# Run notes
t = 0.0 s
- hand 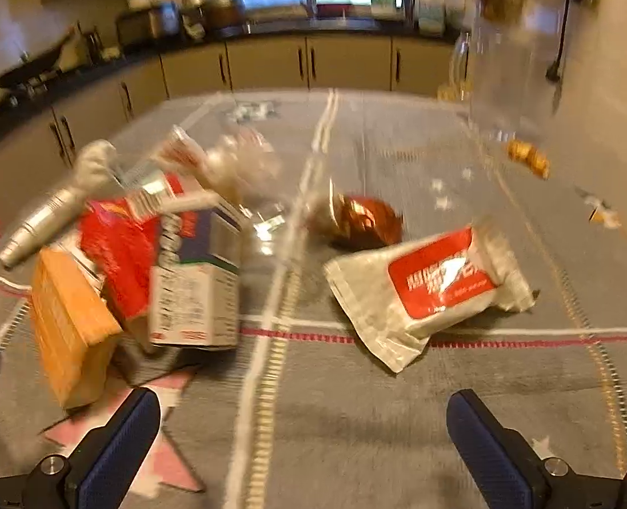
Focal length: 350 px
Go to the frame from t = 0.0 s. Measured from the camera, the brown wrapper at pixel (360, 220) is 9.1 in away.
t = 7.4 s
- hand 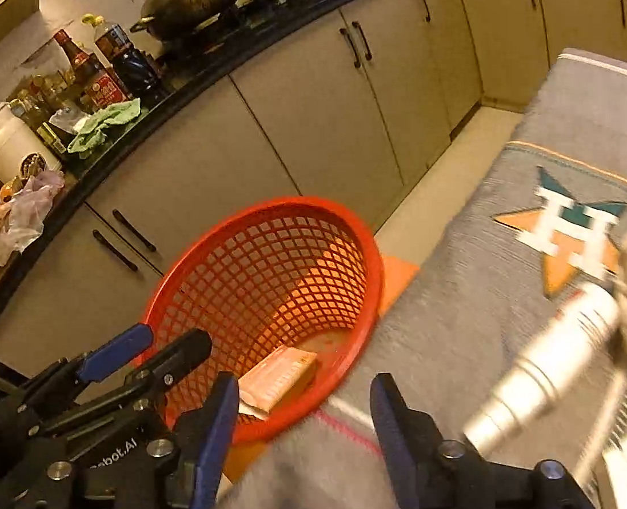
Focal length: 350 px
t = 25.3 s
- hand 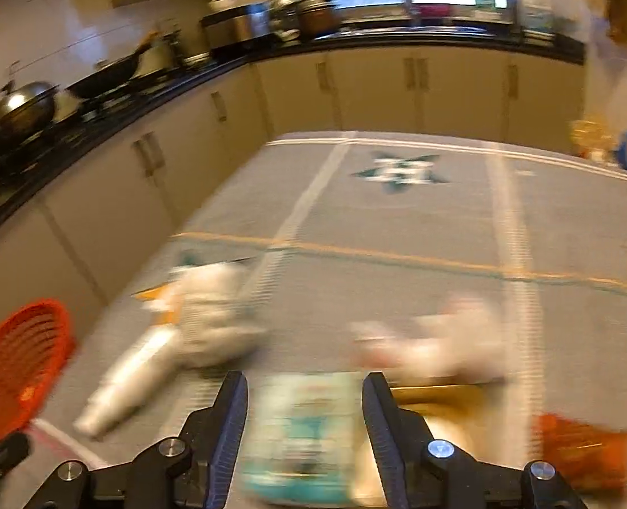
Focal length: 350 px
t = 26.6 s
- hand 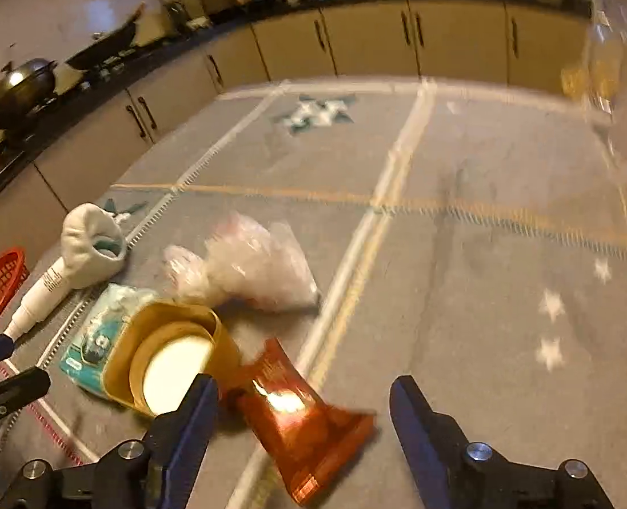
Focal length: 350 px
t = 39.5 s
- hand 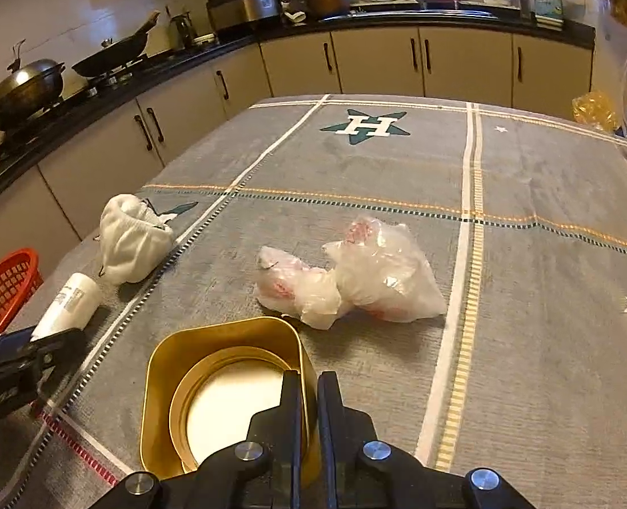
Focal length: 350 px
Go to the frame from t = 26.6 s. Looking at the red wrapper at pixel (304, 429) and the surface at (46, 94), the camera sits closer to the red wrapper at pixel (304, 429).
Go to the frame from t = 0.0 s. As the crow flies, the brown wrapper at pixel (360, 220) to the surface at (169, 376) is 6.0 in.
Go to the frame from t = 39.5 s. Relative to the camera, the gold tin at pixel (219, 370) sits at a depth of 5.3 in.
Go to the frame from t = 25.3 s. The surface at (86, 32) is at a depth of 42.9 in.
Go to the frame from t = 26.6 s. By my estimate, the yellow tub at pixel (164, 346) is 7.5 in from the camera.
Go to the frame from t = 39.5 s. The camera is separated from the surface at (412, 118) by 15.5 in.
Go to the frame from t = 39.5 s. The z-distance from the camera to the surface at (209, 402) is 4.9 in.
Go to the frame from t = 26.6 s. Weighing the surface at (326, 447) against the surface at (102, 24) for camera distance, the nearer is the surface at (326, 447).
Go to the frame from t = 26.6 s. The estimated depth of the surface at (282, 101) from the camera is 17.7 in.
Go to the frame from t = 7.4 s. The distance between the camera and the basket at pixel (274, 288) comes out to 14.4 in.
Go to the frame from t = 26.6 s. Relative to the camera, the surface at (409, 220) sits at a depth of 9.2 in.
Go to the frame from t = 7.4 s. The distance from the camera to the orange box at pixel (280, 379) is 13.2 in.
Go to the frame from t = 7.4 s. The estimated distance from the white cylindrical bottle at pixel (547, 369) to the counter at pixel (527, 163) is 6.8 in.
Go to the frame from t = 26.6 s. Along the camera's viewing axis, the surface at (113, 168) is 37.7 in out.
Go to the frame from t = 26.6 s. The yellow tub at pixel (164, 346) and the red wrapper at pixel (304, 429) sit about 4.2 in from each other.
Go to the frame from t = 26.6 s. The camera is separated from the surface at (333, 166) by 11.9 in.
